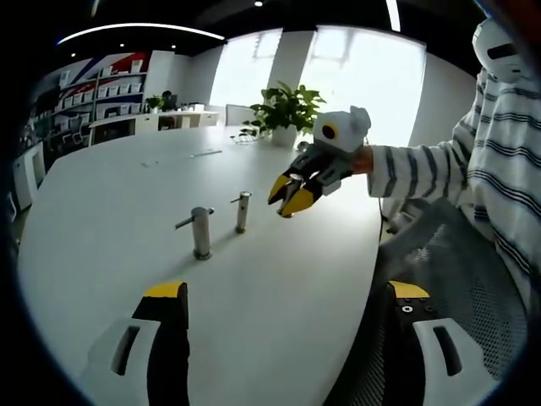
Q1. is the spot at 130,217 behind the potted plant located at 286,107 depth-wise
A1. No

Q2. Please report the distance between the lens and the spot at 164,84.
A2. Approximately 3.29 meters

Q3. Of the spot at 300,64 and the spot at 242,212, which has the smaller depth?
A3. The spot at 242,212

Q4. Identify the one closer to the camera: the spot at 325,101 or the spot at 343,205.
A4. The spot at 343,205

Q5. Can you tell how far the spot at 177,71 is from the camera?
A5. Approximately 3.40 meters

